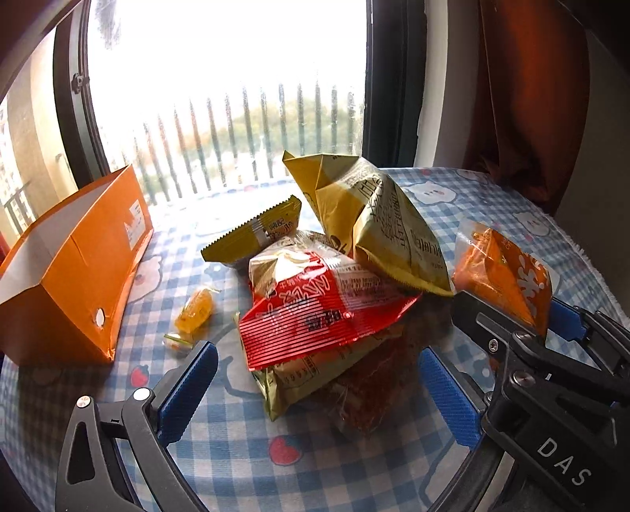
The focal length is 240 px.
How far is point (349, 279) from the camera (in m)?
0.13
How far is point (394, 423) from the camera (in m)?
0.14
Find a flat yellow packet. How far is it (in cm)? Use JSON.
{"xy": [256, 232], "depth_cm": 18.9}
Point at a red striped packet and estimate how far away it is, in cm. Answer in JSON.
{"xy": [327, 311], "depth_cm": 11.7}
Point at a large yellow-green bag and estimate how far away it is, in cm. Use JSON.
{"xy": [378, 232], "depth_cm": 13.8}
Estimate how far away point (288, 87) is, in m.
0.45
